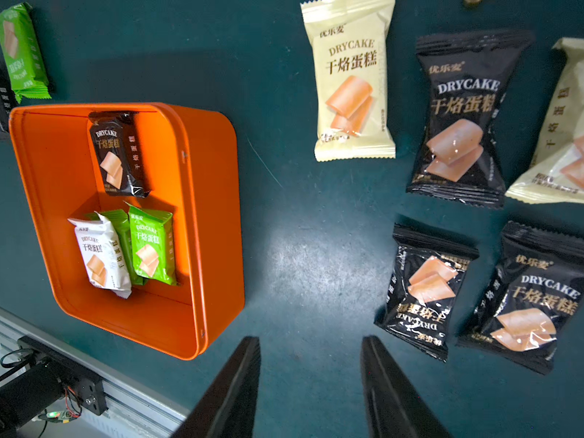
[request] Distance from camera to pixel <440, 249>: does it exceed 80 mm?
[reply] yep
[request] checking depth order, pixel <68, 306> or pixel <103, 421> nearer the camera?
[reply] pixel <68, 306>
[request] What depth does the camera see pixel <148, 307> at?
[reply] 271 mm
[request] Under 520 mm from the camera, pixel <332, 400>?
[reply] yep
